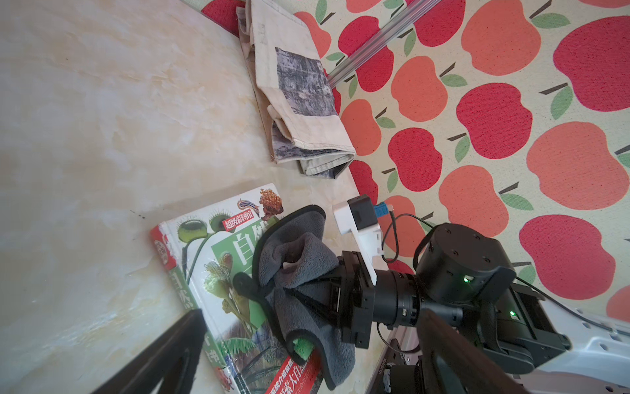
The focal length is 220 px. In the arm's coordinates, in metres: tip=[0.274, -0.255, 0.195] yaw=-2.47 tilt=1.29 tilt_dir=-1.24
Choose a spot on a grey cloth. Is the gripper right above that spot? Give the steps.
Grey cloth: pixel (294, 245)
Where the gripper would land: (147, 347)
Error right in the image ~ 0.101 m
Error up in the image ~ 0.104 m
Image right, in the arm's axes = (cos(yaw), sin(yaw)) = (cos(-2.47), sin(-2.47)) = (-0.783, -0.622)
Image up, in the arm's axes = (-sin(yaw), cos(yaw)) = (0.622, -0.783)
Move = error right * image right + error up * image up = 0.101 * (-0.783, -0.622) + 0.104 * (0.622, -0.783) = (-0.014, -0.144) m
Goal = tip + move = (0.274, -0.255) + (-0.014, -0.144) = (0.260, -0.399) m
Distance to move = sqrt((-0.014)**2 + (-0.144)**2) = 0.145 m
Lined up (within 0.02 m)? 0.145 >= 0.02, so no
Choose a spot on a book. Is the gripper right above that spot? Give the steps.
Book: pixel (204, 242)
Where the gripper would land: (147, 347)
Error right in the image ~ 0.008 m
Error up in the image ~ 0.086 m
Image right, in the arm's axes = (cos(yaw), sin(yaw)) = (cos(-2.47), sin(-2.47)) = (-0.783, -0.622)
Image up, in the arm's axes = (-sin(yaw), cos(yaw)) = (0.622, -0.783)
Move = error right * image right + error up * image up = 0.008 * (-0.783, -0.622) + 0.086 * (0.622, -0.783) = (0.047, -0.072) m
Goal = tip + move = (0.274, -0.255) + (0.047, -0.072) = (0.321, -0.327) m
Distance to move = sqrt(0.047**2 + (-0.072)**2) = 0.086 m
Lined up (within 0.02 m)? 0.086 >= 0.02, so no
